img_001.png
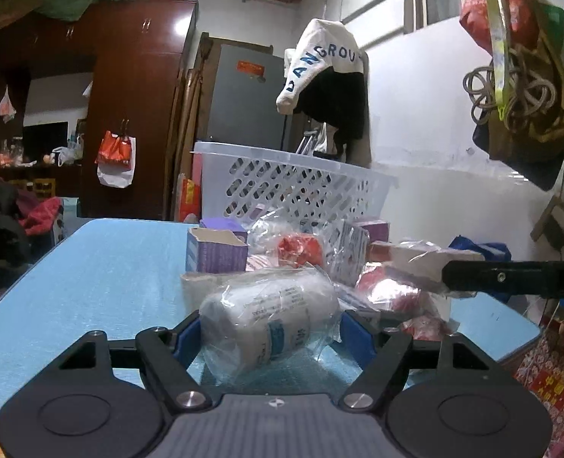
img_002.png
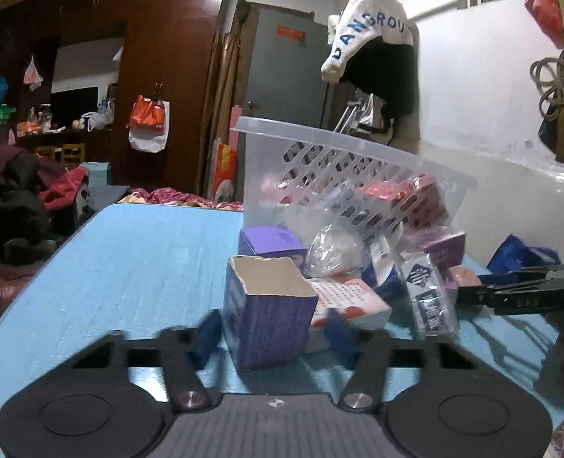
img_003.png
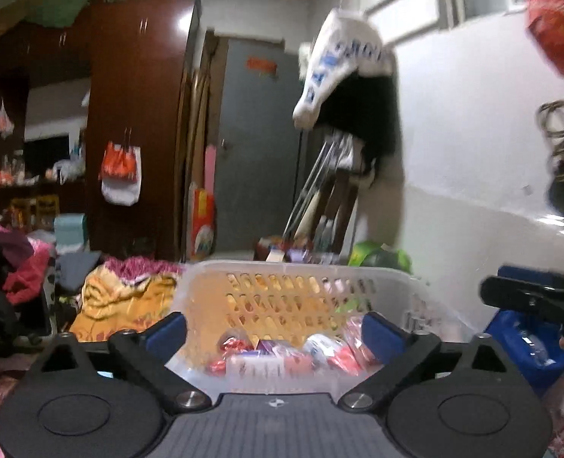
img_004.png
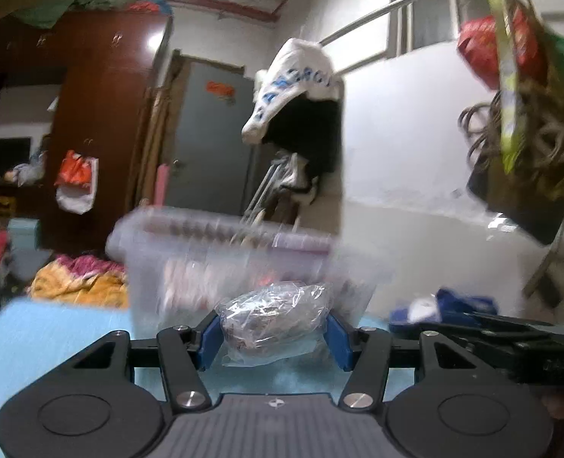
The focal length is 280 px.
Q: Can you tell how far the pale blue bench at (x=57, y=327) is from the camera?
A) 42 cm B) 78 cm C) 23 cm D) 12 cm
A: C) 23 cm
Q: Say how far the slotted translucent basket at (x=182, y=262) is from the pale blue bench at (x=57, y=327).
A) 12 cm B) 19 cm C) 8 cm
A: B) 19 cm
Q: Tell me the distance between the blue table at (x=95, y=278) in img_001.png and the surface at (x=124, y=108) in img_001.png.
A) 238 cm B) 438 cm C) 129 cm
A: A) 238 cm
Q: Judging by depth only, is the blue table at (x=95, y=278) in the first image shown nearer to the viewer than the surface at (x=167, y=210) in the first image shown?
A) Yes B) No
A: A) Yes
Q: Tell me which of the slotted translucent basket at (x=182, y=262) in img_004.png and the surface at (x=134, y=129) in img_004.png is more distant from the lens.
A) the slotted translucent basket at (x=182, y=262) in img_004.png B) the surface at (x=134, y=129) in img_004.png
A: B) the surface at (x=134, y=129) in img_004.png
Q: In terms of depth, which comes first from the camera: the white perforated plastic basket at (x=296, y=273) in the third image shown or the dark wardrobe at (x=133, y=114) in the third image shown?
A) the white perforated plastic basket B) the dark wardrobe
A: A) the white perforated plastic basket
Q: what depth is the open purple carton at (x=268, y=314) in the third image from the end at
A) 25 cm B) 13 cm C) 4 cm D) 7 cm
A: B) 13 cm
